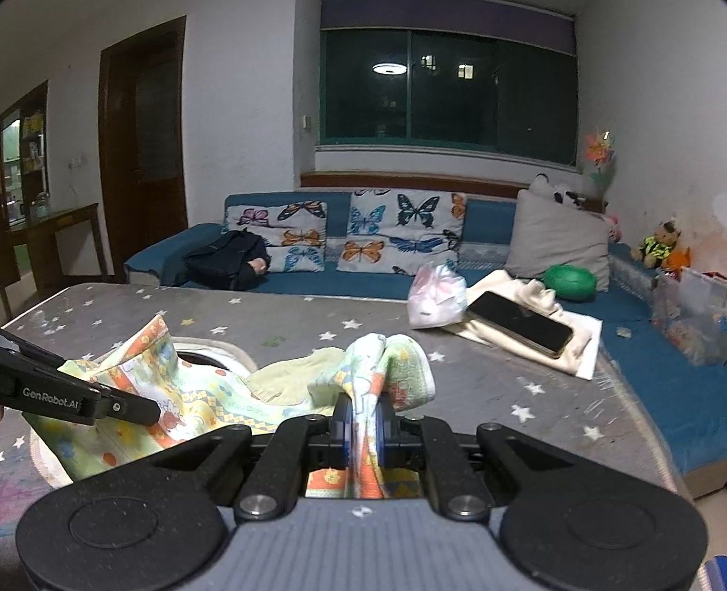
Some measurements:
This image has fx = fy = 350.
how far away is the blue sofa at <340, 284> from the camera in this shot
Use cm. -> 162.8 centimetres
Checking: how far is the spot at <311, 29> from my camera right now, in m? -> 1.991 metres
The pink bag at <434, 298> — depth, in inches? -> 20.5 inches
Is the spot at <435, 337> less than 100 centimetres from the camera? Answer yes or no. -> Yes
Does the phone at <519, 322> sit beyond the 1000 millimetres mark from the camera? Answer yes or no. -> No
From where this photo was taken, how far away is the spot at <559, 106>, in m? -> 2.233 metres
